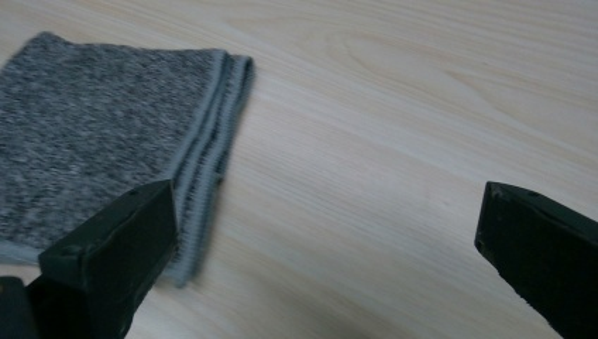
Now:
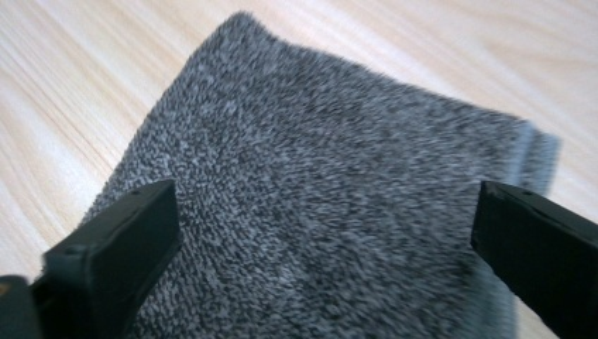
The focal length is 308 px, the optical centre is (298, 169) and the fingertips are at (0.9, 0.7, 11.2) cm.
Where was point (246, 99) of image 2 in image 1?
[46, 79]
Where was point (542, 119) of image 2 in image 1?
[257, 52]
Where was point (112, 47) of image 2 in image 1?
out of view
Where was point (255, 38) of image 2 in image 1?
[53, 44]
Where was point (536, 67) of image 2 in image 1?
[256, 25]
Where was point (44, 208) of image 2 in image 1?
out of view
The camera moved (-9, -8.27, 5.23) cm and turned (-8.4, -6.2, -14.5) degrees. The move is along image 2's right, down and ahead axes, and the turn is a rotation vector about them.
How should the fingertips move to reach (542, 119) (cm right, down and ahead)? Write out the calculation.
In image 1: (257, 52)
Lens distortion: small
Without the rotation = (257, 52) rotated by (8.4, 6.2, 14.5) degrees = (327, -5)
Parallax in x = 327 - 542 = -215 px
Pixels from centre = 327 - 298 = 29 px
Depth = (focal length × move right - pixels from centre × move ahead) / parallax = (308 × (-9) - 29 × 5.23) / (-215) = (-2772 - 151.67) / (-215) = -2923.67 / (-215) = 13.6 cm
Right of the camera = (x - centre x) × depth / focal length = (542 - 298) × 13.6 / 308 = 10.8 cm
Down from the camera = (y - centre y) × depth / focal length = (119 - 169) × 13.6 / 308 = -2.2 cm
From the fingertips = (right, down, depth) - fingertips = (10.8, -2.2, 13.6) - (0.9, 0.7, 11.2) = (9.9, -2.9, 2.4) cm
Would the fingertips close on that exact spot? no
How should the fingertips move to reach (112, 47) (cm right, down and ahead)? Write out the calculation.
In image 1: out of view, so can't triangulate
Estimated depth ≈ 15.2 cm
Right of the camera = (x - centre x) × depth / focal length = (112 - 298) × 15.2 / 308 = -9.2 cm
Down from the camera = (y - centre y) × depth / focal length = (47 - 169) × 15.2 / 308 = -6.0 cm
From the fingertips = (right, down, depth) - fingertips = (-9.2, -6.0, 15.2) - (0.9, 0.7, 11.2) = (-10.1, -6.7, 4.0) cm
Would the fingertips close on that exact spot? no
